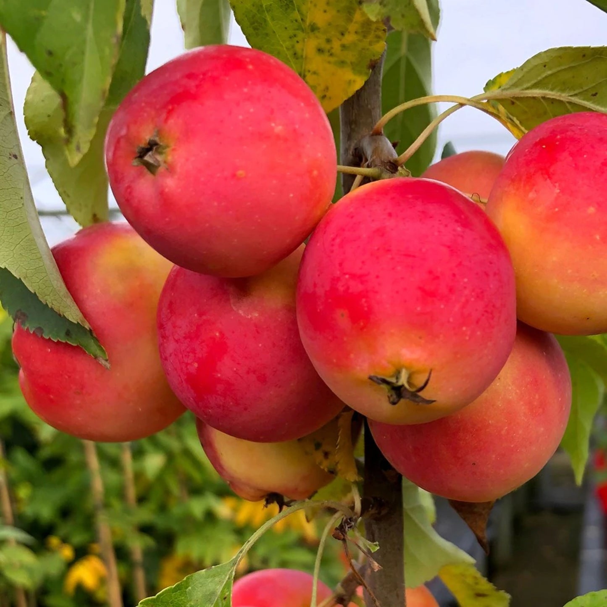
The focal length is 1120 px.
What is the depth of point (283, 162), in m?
0.190
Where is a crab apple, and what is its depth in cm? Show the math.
Position in the image: (406, 300)
Endpoints: (400, 178), (415, 421)
Apparent size = sqrt((415 - 400)^2 + (421 - 178)^2) = 243 px
Actual size: about 4.1 cm
Depth = focal length * actual size / apparent size = 1120 * 4.1 / 243 = 18.9 cm
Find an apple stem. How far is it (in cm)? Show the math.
Position in the image: (424, 102)
Endpoints: (373, 127), (481, 102)
Apparent size = sqrt((481 - 373)^2 + (127 - 102)^2) = 111 px
Actual size: about 2.2 cm
Depth = focal length * actual size / apparent size = 1120 * 2.2 / 111 = 22.2 cm
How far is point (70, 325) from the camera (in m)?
0.224
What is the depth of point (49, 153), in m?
0.247
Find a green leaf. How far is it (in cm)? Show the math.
Position in the image: (406, 88)
Endpoints: (402, 31), (416, 174)
Apparent size = sqrt((416 - 402)^2 + (174 - 31)^2) = 144 px
Actual size: about 3.6 cm
Depth = focal length * actual size / apparent size = 1120 * 3.6 / 144 = 28.0 cm
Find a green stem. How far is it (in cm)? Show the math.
Position in the image: (287, 513)
Endpoints: (234, 556), (340, 502)
Apparent size = sqrt((340 - 234)^2 + (556 - 502)^2) = 119 px
Actual size: about 2.5 cm
Depth = focal length * actual size / apparent size = 1120 * 2.5 / 119 = 23.5 cm
